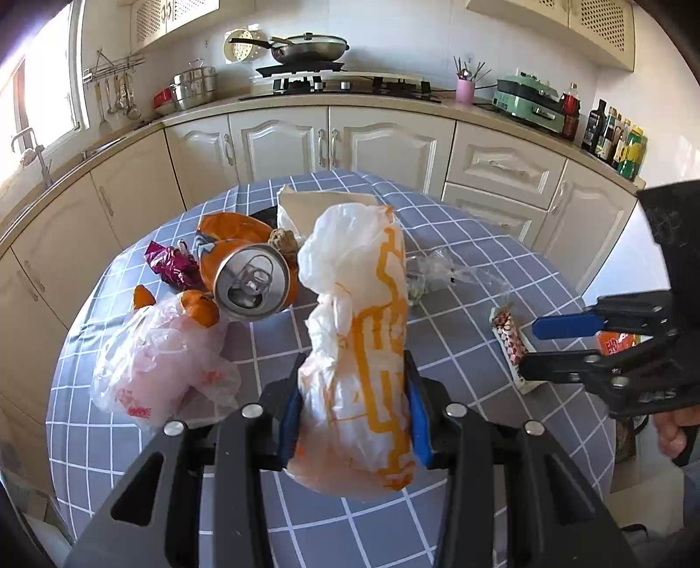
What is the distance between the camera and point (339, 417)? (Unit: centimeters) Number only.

8.3

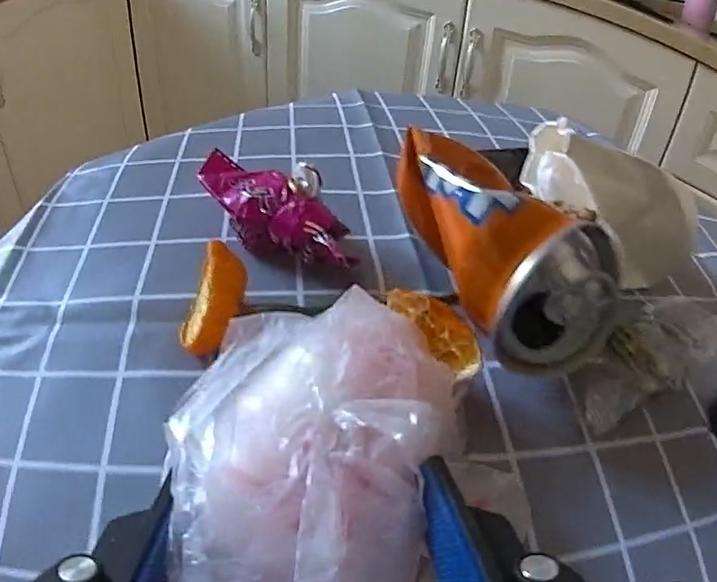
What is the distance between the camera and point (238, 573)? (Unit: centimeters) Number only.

8.5

